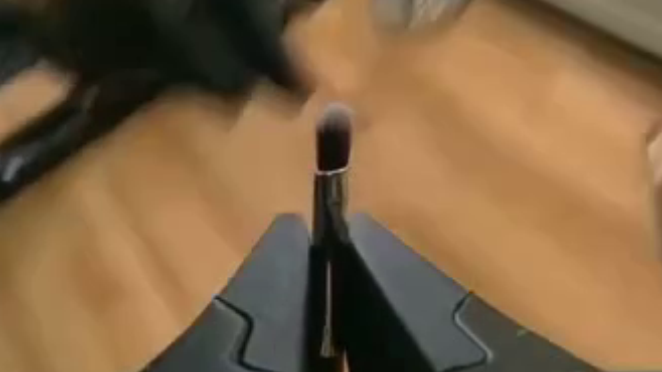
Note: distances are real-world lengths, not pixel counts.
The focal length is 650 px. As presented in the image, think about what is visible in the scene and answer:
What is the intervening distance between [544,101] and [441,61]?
0.105m

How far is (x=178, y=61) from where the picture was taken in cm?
23.9

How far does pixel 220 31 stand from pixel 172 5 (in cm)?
4.6

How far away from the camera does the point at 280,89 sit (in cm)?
26.1

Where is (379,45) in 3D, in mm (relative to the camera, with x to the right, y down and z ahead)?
(48, -143, 662)

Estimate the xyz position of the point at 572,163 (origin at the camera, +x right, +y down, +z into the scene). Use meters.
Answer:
(0.188, -0.018, 0.533)

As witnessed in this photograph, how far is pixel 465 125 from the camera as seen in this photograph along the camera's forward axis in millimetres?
577

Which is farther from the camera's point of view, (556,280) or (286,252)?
(556,280)

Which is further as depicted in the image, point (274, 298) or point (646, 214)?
point (646, 214)

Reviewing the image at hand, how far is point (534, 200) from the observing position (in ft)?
1.708

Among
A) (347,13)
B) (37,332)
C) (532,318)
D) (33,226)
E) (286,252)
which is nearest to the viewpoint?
(286,252)

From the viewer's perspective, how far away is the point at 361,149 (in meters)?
0.589

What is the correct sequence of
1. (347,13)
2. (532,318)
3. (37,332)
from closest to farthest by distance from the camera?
(532,318) < (37,332) < (347,13)

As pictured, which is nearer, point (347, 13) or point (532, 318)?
point (532, 318)

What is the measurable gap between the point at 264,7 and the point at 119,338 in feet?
1.187

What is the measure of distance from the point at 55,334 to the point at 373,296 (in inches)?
20.95

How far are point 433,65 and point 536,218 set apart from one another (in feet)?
0.620

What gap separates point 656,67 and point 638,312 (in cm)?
22.5

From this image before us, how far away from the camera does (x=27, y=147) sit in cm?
66.3

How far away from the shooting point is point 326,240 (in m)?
0.101

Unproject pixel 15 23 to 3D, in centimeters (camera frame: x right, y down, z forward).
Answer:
(-12.0, -6.2, 23.5)

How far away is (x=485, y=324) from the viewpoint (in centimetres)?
7.2

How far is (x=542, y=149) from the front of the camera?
1.792 feet
